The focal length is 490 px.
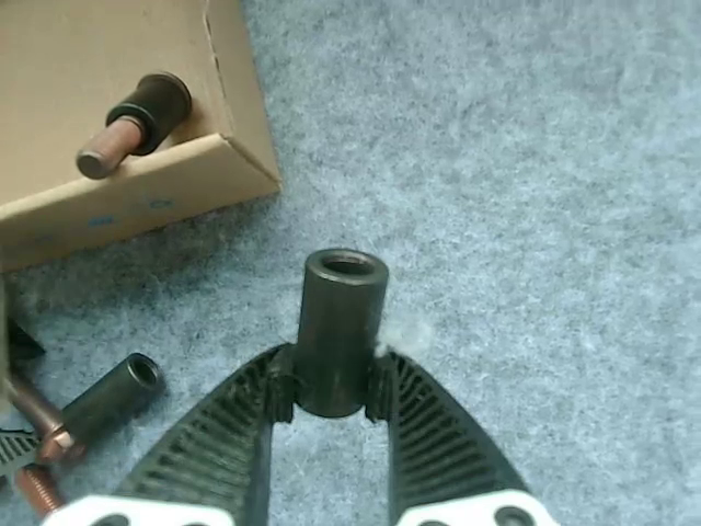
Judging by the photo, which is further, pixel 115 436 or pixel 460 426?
pixel 115 436

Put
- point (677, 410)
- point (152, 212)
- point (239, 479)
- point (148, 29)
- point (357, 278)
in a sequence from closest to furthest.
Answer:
point (239, 479), point (357, 278), point (677, 410), point (152, 212), point (148, 29)

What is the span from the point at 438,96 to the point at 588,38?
0.187 ft

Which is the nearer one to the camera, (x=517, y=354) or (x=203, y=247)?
(x=517, y=354)

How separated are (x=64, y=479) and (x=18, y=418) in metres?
0.033

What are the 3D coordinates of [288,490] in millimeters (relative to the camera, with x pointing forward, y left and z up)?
(180, 27, -82)

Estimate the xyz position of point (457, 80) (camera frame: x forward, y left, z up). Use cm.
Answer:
(18.7, -3.5, 6.9)

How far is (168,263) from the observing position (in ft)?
0.652

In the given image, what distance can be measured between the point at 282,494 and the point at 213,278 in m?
0.085

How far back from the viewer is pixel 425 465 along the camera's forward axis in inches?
3.42

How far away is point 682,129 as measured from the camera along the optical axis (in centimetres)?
17.1

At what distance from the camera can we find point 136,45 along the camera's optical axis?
21.2cm

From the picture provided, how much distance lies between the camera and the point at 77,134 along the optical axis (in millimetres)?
212

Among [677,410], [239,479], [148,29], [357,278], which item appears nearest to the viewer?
[239,479]

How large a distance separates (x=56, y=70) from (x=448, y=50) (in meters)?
0.170

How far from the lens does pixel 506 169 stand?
0.590 feet

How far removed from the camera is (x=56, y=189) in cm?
15.2

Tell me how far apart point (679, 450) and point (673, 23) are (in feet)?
0.485

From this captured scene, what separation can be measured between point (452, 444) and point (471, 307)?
0.089 metres

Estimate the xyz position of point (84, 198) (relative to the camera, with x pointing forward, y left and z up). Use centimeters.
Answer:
(15.6, 8.7, 2.0)

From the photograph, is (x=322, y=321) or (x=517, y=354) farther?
(x=517, y=354)

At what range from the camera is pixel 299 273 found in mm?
189

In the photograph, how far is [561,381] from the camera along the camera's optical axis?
168 millimetres
